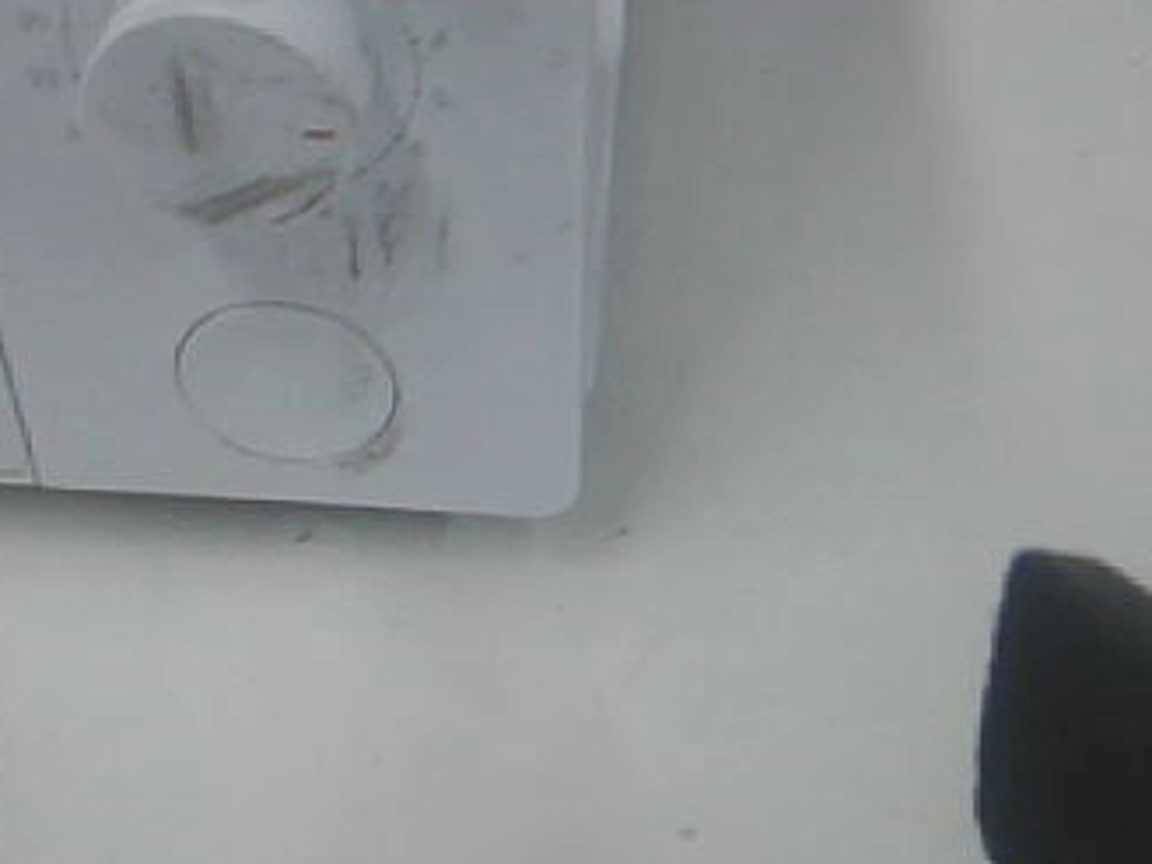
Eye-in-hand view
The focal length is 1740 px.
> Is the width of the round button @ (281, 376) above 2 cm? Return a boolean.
true
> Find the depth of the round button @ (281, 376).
Roughly 27.8 cm from the viewpoint.
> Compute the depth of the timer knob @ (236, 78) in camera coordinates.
The depth is 22.1 cm.
